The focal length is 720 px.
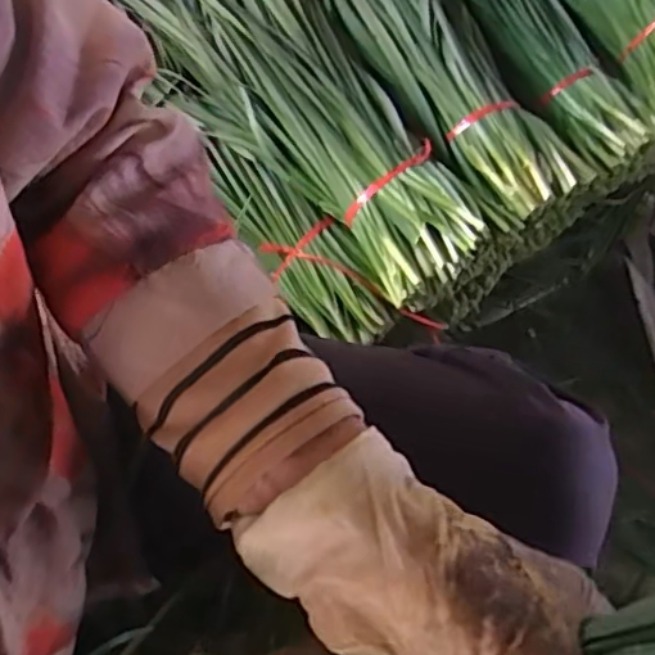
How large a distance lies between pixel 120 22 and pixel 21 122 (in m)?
0.083

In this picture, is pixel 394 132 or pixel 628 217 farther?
pixel 628 217

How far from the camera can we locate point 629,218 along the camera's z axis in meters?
0.819

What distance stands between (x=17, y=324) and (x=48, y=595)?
5.68 inches

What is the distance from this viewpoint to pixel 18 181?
25.1 centimetres

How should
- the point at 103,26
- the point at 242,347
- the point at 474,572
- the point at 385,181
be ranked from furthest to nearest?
the point at 385,181 → the point at 103,26 → the point at 242,347 → the point at 474,572

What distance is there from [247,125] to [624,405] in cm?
49.6

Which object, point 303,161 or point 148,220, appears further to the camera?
point 303,161

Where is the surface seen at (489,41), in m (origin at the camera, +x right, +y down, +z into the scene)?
(0.144, -0.255, 0.635)

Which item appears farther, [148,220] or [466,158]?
[466,158]

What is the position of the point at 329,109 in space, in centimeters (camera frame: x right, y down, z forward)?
(0.1, -16.6, 53.9)

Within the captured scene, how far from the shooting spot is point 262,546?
231 millimetres

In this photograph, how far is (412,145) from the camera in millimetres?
554

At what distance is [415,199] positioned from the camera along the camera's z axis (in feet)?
1.704

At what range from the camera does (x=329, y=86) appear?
54.2 cm

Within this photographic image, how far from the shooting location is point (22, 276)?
0.251 meters

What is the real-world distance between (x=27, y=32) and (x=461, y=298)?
1.414 ft

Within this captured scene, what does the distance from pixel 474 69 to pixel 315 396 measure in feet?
1.422

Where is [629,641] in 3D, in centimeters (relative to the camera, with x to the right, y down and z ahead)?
(8.6, 8.9, 22.1)

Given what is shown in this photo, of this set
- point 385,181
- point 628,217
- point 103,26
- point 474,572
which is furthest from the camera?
point 628,217

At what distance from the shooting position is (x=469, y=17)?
24.97 inches

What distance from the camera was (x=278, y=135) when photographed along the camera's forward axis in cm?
56.1

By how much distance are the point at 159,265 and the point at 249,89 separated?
1.165 feet
